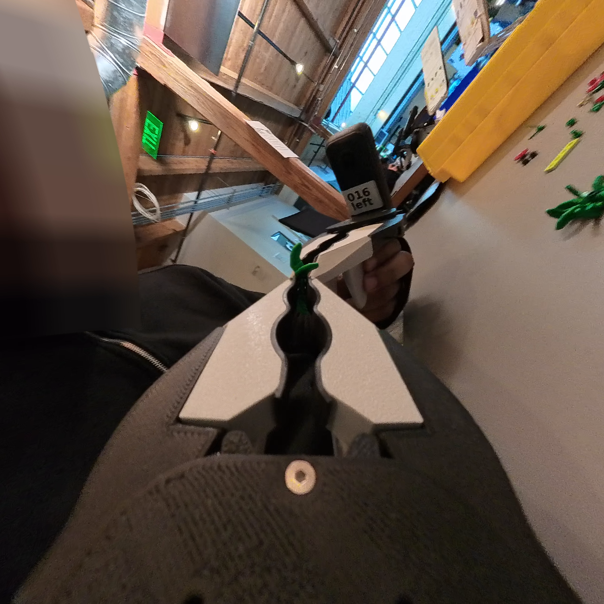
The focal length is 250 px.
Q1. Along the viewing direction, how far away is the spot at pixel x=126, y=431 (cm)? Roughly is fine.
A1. About 6 cm.

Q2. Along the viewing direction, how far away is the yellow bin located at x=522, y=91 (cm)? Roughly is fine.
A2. About 38 cm.

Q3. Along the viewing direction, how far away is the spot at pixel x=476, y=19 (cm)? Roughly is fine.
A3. About 94 cm.

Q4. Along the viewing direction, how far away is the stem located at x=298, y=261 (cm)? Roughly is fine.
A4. About 15 cm.

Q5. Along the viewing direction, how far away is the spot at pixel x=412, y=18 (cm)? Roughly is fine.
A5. About 481 cm.

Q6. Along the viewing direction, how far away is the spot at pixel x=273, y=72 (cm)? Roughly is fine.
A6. About 424 cm.

